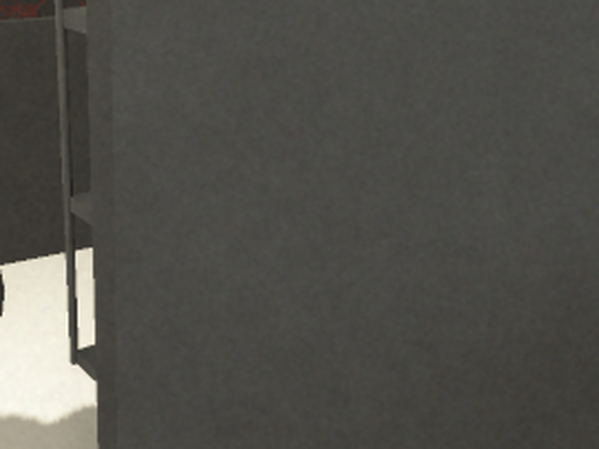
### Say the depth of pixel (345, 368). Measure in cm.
35.5 cm

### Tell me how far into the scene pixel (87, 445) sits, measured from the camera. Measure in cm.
68.0 cm

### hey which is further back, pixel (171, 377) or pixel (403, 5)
pixel (171, 377)

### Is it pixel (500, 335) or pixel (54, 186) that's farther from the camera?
pixel (54, 186)

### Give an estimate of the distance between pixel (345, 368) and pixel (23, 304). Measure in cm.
64.4 cm

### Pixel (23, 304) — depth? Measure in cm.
90.5 cm

